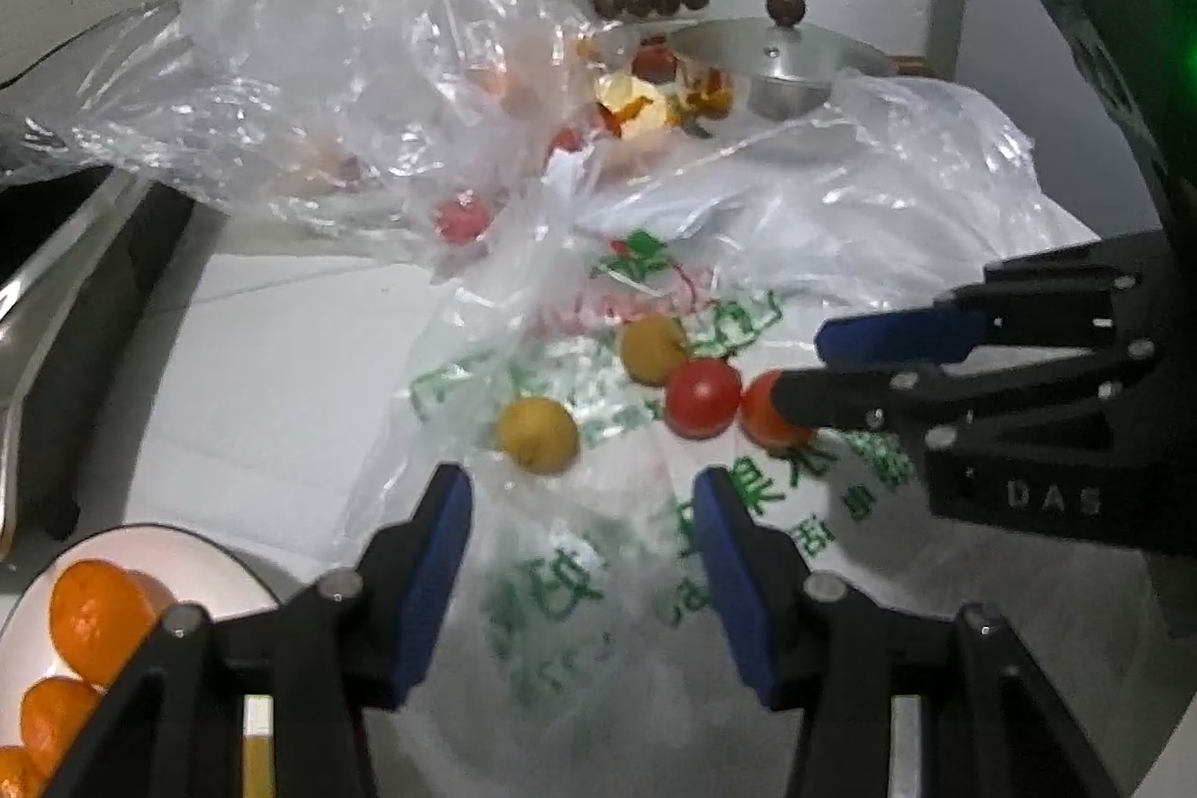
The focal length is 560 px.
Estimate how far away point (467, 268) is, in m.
0.280
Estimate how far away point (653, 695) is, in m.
0.132
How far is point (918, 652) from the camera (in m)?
0.061
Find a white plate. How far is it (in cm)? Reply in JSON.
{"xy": [198, 572], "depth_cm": 13.9}
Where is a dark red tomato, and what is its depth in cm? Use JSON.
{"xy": [704, 391], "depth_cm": 18.6}
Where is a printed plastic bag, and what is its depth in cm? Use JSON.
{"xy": [360, 71], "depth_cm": 23.7}
